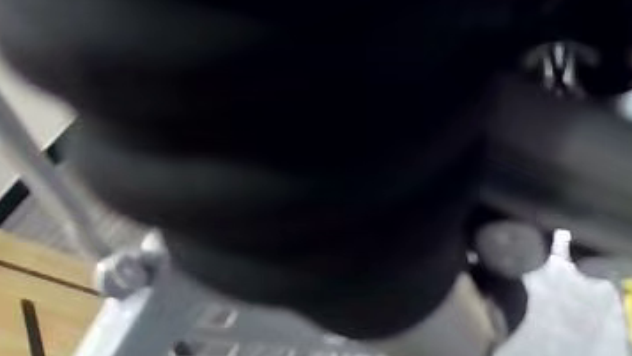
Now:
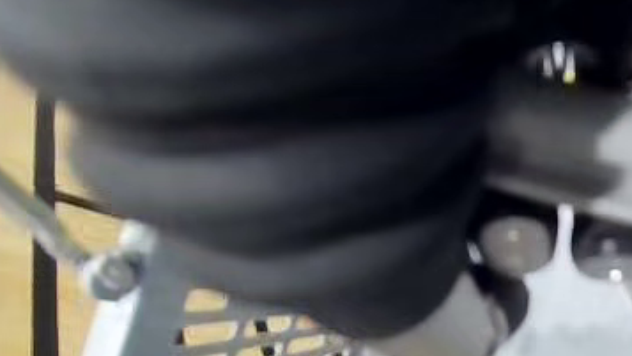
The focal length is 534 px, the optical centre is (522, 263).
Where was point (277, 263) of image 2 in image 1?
on the gripper
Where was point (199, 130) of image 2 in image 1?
on the gripper
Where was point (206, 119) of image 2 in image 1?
on the gripper
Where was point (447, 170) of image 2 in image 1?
on the gripper
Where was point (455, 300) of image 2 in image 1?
on the gripper
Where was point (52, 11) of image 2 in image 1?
on the gripper
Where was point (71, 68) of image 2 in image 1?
on the gripper
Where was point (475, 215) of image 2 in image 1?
on the gripper
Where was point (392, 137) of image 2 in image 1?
on the gripper
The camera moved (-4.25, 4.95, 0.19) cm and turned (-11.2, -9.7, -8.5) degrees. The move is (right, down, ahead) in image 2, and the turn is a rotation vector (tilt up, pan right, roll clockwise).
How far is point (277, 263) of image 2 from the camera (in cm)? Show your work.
Match in image 1: it moves with the camera, so can't triangulate
Depth: about 6.0 cm
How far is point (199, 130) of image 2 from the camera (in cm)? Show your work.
Match in image 1: it moves with the camera, so can't triangulate
Depth: about 4.8 cm
